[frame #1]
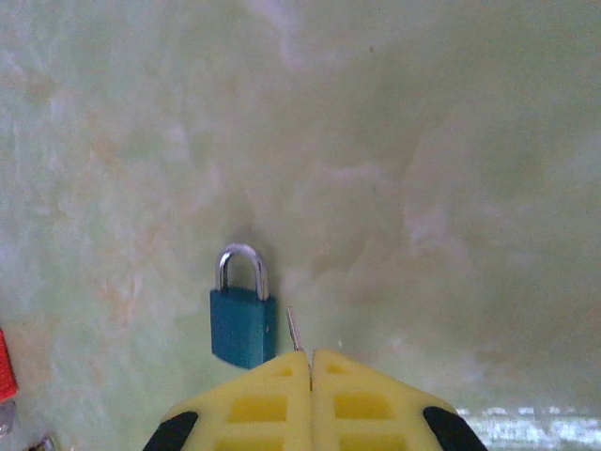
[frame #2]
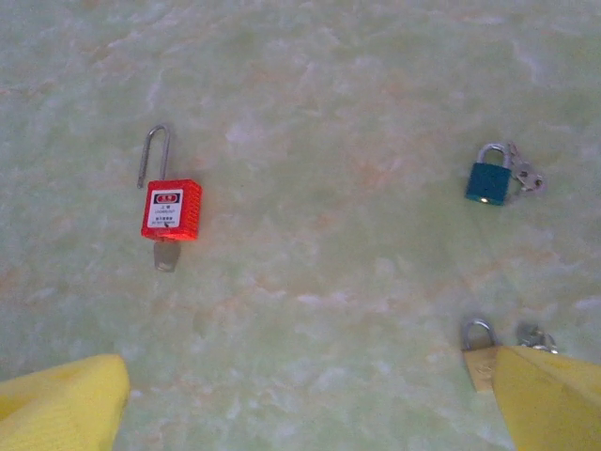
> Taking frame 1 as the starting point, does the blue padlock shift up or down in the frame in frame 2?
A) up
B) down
A)
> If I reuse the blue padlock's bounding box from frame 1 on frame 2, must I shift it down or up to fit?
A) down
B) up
B)
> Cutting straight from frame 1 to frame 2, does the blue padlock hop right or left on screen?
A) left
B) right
B)
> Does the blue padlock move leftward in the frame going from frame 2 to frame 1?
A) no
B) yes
B)
